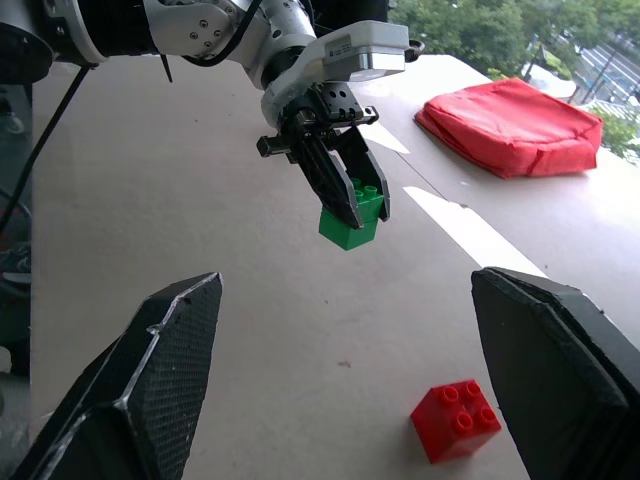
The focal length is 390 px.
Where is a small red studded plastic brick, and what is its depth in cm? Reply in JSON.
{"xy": [454, 419], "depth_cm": 21.0}
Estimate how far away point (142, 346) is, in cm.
6.5
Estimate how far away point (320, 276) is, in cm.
32.4
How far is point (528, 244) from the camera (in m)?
0.411
